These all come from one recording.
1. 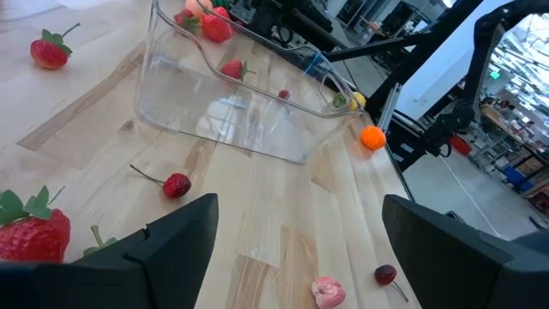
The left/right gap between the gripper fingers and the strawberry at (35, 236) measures 13 centimetres left.
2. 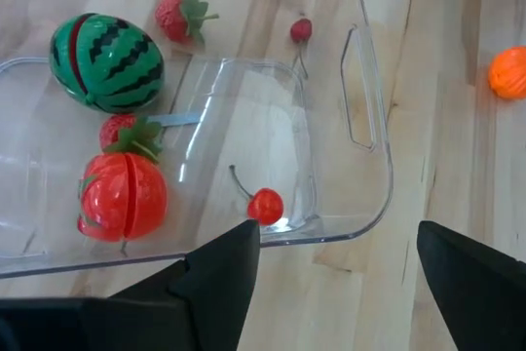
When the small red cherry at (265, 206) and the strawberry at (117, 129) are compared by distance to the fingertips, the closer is the small red cherry.
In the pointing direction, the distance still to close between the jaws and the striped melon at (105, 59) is 10 centimetres.
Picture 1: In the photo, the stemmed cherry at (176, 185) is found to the left of the gripper.
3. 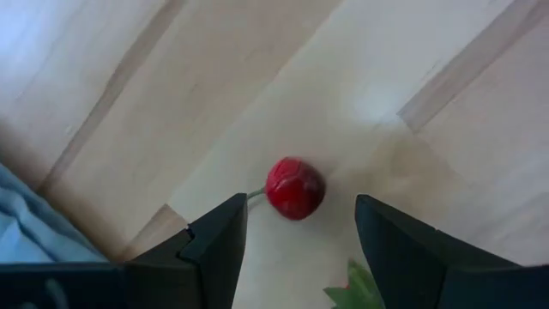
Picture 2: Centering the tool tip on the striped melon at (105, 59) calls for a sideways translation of 13 centimetres left.
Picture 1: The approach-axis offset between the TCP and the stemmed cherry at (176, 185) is 8 centimetres.
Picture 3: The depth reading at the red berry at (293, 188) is 10 centimetres.
